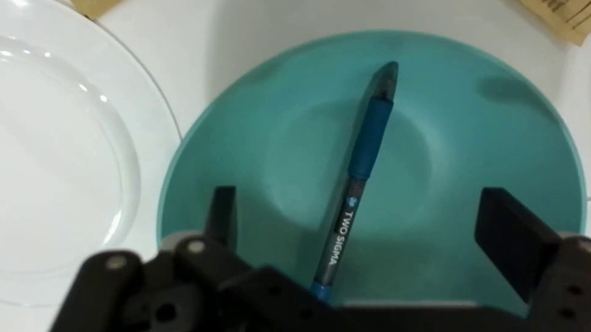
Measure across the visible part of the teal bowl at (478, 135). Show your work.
Real size ≈ 15.1 cm
Edge pixels: (175, 157), (583, 178)
Apparent size = √((583 - 175)² + (178 - 157)²) = 409 px
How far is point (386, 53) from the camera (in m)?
0.177
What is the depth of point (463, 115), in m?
0.201
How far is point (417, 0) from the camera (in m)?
0.205
